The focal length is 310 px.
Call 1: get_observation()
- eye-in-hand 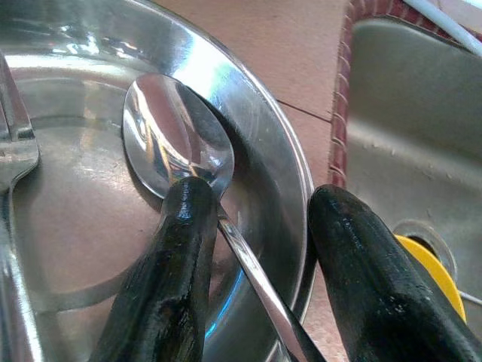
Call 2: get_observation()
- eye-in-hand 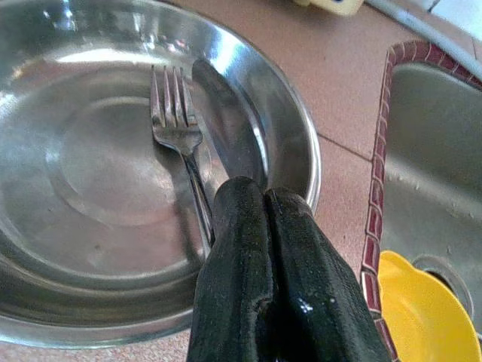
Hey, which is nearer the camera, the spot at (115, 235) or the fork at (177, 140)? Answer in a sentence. The spot at (115, 235) is in front.
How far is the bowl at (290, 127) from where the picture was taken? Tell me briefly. Looks like 16.3 cm.
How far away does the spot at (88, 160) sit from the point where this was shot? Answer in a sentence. That's 15.1 cm.
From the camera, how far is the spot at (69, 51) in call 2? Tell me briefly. About 16.5 cm.
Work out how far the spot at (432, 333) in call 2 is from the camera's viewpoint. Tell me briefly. 32.0 cm.
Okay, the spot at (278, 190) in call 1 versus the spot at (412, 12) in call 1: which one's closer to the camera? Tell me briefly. Going with the spot at (278, 190) in call 1.
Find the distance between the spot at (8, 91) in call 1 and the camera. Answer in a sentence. It's roughly 11.3 cm from the lens.
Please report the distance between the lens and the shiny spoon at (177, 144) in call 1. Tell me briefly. Close to 12.0 cm.
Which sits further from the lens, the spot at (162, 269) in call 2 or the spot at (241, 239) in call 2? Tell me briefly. Looks like the spot at (162, 269) in call 2.
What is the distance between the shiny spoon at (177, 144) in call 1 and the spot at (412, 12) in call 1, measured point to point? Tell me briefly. Best guess: 28.6 cm.
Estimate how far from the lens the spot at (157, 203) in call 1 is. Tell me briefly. Estimated at 12.3 cm.
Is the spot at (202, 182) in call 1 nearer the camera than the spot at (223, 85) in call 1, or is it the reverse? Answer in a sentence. The spot at (202, 182) in call 1 is nearer the lens.
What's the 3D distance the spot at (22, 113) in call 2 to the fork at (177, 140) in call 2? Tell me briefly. ~7.8 cm
